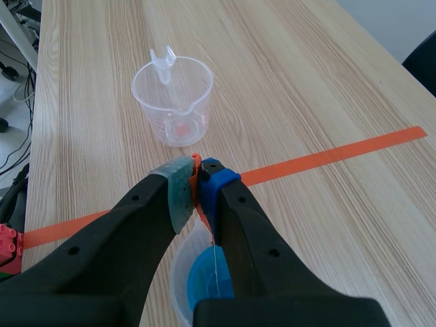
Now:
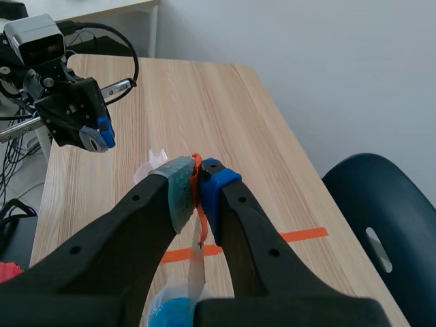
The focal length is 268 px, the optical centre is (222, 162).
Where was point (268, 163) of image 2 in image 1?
[320, 55]
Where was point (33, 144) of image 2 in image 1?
hidden
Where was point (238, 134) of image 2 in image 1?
[272, 27]
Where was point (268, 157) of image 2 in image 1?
[319, 48]
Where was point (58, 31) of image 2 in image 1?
out of view
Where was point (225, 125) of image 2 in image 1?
[254, 19]
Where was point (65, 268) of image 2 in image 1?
on the gripper
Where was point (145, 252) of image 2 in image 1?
on the gripper
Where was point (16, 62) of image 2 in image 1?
out of view
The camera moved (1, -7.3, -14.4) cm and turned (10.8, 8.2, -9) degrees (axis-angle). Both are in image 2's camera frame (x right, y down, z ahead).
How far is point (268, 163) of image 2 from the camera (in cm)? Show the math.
In image 1: (320, 55)
Lens distortion: small
Without the rotation = (320, 55) rotated by (-10.8, -8.2, 9) degrees = (285, 125)
Parallax in y = 125 - 163 = -38 px
Pixels from centre = 125 - 162 = -37 px
Depth = (focal length * move down - pixels from centre * move ahead) / parallax = (268 * (-7.3) - (-37) * (-14.4)) / (-38) = (-1956.4 - 532.8) / (-38) = -2489.2 / (-38) = 65.5 cm
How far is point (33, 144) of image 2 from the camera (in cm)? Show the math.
In image 1: hidden, so can't triangulate
Depth ~ 131.8 cm
